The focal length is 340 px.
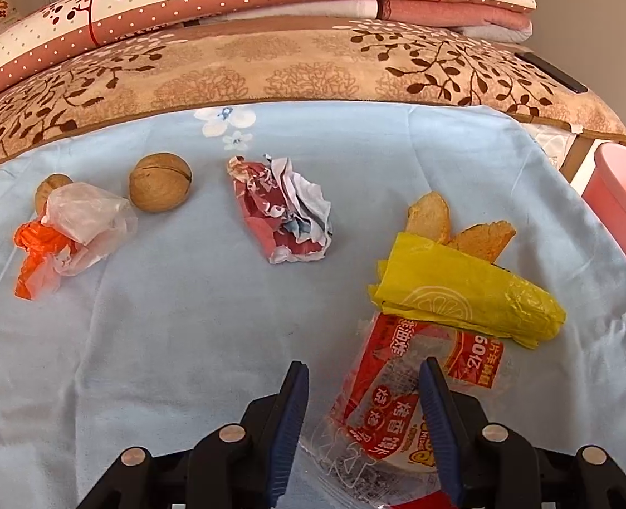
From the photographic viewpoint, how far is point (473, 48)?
1.512 feet

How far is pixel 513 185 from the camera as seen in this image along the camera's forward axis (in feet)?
0.762

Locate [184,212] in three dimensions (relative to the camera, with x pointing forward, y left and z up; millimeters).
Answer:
(190, 75, 25)

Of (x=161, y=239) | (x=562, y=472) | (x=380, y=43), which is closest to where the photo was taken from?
(x=562, y=472)

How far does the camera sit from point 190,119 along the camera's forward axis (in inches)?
9.53

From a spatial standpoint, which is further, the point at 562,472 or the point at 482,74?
the point at 482,74

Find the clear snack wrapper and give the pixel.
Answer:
(401, 415)

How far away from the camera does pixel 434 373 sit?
9.8 centimetres

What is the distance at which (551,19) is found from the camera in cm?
110.4

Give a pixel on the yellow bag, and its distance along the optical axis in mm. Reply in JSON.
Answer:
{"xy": [468, 293], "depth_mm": 126}

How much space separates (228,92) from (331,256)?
25.9 cm

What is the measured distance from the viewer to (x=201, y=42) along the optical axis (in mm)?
395

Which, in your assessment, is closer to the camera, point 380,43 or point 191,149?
point 191,149

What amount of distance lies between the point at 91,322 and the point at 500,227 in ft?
0.720

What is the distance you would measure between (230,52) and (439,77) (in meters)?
0.264

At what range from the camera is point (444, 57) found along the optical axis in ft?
1.333

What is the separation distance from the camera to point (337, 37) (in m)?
0.412

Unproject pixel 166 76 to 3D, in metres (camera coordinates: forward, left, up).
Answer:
(0.332, 0.174, 0.204)

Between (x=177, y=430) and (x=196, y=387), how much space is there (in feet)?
0.065
